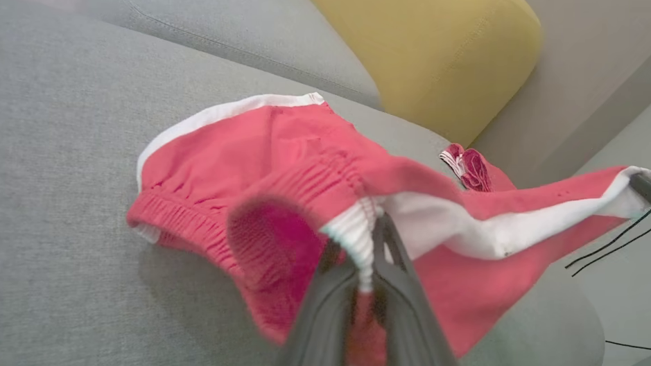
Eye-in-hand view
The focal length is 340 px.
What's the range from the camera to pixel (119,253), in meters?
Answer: 0.188 m
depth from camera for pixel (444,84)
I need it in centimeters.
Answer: 77.8 cm
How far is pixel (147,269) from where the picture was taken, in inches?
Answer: 7.4 in
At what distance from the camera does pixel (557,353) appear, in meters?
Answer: 0.329 m
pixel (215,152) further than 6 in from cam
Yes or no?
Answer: yes
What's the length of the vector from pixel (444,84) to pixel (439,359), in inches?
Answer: 31.9 in
